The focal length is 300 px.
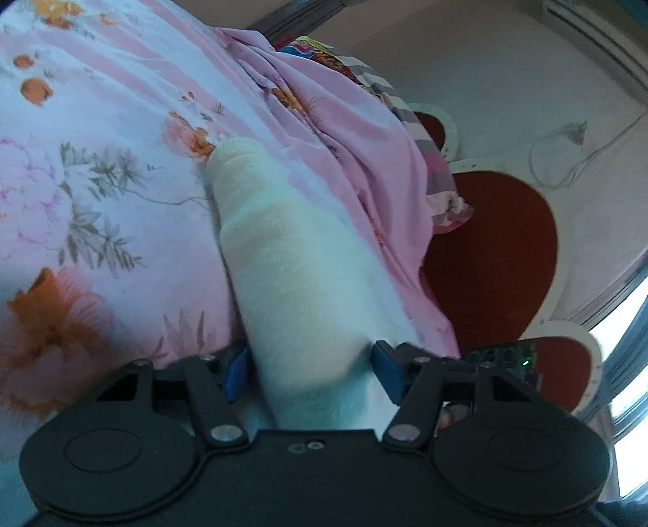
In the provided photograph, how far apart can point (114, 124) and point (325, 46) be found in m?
0.835

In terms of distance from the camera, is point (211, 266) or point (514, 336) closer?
point (211, 266)

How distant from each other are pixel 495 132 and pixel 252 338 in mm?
1293

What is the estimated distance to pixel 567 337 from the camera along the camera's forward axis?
72.1cm

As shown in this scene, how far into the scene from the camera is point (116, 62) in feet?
0.430

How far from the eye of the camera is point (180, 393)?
0.080 metres

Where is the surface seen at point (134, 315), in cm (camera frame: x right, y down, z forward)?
(-6.0, 1.3, 8.4)

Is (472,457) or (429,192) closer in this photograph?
(472,457)

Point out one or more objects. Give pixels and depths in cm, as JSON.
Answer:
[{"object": "pink floral bedsheet", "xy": [102, 162], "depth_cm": 9.5}, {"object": "bunched pink blanket", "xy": [344, 134], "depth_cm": 52.4}, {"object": "red heart-shaped headboard", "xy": [494, 251], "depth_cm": 88.9}, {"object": "cream folded garment", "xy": [292, 263], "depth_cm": 13.0}]

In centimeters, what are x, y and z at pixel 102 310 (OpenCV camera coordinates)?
(-6.5, 1.1, 7.3)

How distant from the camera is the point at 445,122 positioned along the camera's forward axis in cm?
104.2

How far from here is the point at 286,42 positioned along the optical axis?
0.651 m

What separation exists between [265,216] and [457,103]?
135.7 cm

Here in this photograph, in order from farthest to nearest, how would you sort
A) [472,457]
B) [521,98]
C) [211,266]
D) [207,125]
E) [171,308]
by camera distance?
[521,98], [207,125], [211,266], [171,308], [472,457]

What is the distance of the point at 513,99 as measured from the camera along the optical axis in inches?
37.22

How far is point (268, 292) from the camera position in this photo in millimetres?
125

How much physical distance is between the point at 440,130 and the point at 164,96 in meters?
1.163

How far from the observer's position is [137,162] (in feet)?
0.377
